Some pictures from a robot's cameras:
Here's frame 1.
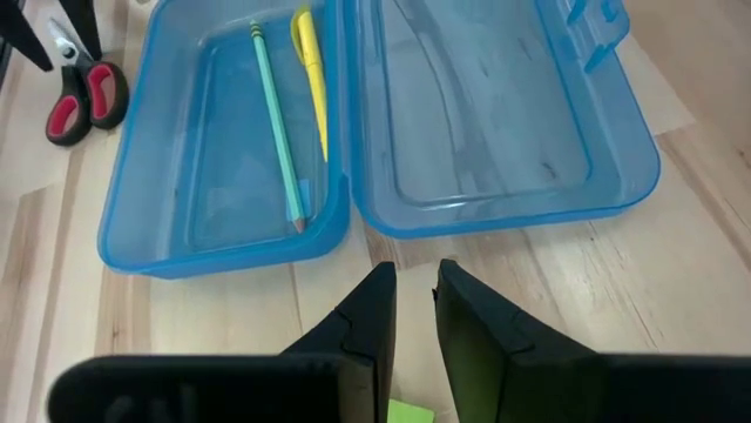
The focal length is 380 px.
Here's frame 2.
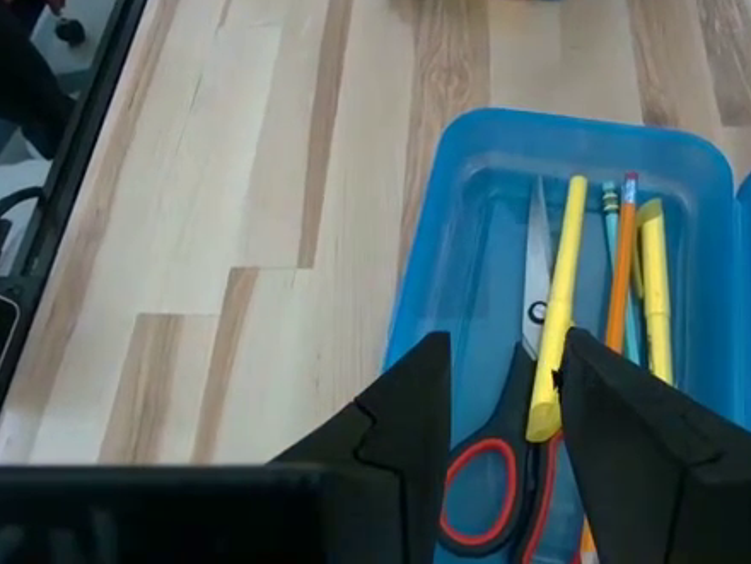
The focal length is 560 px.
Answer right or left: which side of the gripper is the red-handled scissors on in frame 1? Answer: left
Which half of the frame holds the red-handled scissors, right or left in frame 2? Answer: right
